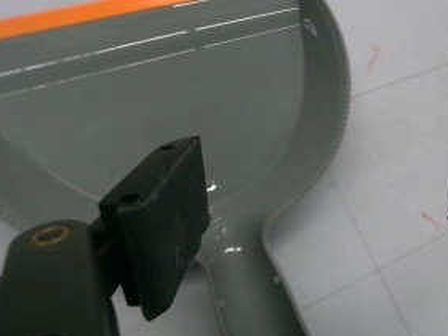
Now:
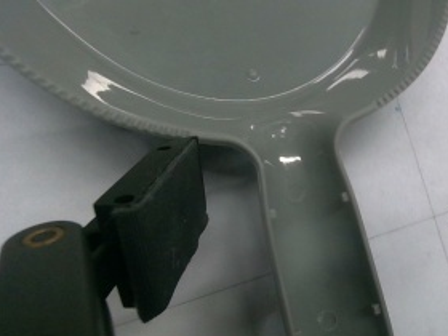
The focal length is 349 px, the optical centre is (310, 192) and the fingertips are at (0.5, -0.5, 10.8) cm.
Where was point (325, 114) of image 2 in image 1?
[259, 209]
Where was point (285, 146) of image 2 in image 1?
[228, 242]
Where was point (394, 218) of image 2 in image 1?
[341, 277]
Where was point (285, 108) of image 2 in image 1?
[233, 207]
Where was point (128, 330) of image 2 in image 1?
out of view
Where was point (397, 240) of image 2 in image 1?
[346, 296]
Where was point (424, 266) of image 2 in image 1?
[374, 314]
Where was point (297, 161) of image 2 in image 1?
[242, 253]
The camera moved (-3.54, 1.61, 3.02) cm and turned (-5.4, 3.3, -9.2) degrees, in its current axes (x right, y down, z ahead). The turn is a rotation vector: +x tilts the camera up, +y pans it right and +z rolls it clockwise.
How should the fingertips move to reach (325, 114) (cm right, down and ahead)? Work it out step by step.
Same point in image 1: (259, 209)
Lens distortion: small
With the camera's turn undone = (259, 209) rotated by (5.4, -3.3, 9.2) degrees = (239, 166)
Disparity in x = 239 - 325 = -86 px
Pixels from centre = 239 - 310 = -71 px
Depth = (focal length * move right - pixels from centre * move ahead) / disparity = (349 * (-3.54) - (-71) * 3.02) / (-86) = (-1235.46 - (-214.42)) / (-86) = -1021.04 / (-86) = 11.9 cm
Right of the camera = (x - centre x) * depth / focal length = (325 - 310) * 11.9 / 349 = 0.5 cm
Down from the camera = (y - centre y) * depth / focal length = (114 - 192) * 11.9 / 349 = -2.7 cm
From the fingertips = (right, down, depth) - fingertips = (0.5, -2.7, 11.9) - (0.5, -0.5, 10.8) = (0.0, -2.2, 1.1) cm
Between the fingers? no
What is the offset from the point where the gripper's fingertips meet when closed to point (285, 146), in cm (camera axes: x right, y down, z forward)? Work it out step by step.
Same point in image 1: (228, 242)
Lens distortion: small
With the camera's turn undone = (228, 242) rotated by (5.4, -3.3, 9.2) degrees = (203, 194)
Disparity in x = 203 - 285 = -82 px
Pixels from centre = 203 - 310 = -107 px
Depth = (focal length * move right - pixels from centre * move ahead) / disparity = (349 * (-3.54) - (-107) * 3.02) / (-82) = (-1235.46 - (-323.14)) / (-82) = -912.32 / (-82) = 11.1 cm
Right of the camera = (x - centre x) * depth / focal length = (285 - 310) * 11.1 / 349 = -0.8 cm
Down from the camera = (y - centre y) * depth / focal length = (146 - 192) * 11.1 / 349 = -1.5 cm
From the fingertips = (right, down, depth) - fingertips = (-0.8, -1.5, 11.1) - (0.5, -0.5, 10.8) = (-1.3, -1.0, 0.3) cm
Between the fingers? maybe
